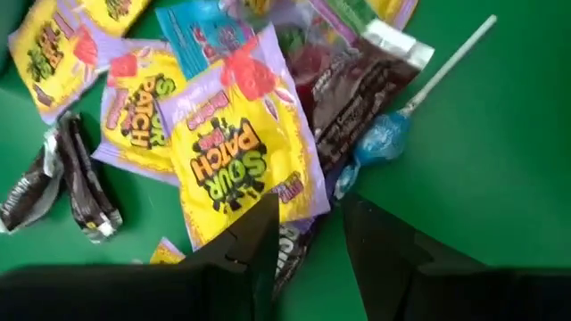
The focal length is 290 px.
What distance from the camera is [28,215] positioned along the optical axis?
0.194 meters

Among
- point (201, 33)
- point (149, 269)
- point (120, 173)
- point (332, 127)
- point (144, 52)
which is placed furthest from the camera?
point (120, 173)

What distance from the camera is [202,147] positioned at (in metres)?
0.130

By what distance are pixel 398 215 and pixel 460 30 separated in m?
0.084

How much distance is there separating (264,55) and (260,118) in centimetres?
2.7

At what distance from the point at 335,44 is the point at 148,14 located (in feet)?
0.419

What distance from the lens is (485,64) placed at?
0.121 meters

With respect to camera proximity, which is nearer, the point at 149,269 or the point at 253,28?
the point at 149,269

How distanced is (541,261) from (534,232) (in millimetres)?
11

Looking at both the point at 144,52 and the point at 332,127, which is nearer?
the point at 332,127

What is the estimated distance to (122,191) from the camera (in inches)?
7.24

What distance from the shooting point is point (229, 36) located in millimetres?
132

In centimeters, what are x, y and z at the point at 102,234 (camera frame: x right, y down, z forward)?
(-11.1, 4.6, 17.7)

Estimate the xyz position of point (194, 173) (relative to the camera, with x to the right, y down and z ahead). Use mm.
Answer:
(-41, 7, 133)

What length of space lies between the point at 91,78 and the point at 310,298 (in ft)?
0.637

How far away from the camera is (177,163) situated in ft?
0.455

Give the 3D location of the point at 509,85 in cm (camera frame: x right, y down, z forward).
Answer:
(9.2, -3.0, 11.8)

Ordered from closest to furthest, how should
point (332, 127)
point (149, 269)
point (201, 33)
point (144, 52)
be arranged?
point (149, 269), point (332, 127), point (201, 33), point (144, 52)

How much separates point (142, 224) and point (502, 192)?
18.7 cm

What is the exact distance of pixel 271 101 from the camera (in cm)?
11.9

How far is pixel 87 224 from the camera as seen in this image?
0.174m

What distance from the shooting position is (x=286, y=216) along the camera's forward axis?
0.118m

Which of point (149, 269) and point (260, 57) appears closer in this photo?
point (149, 269)
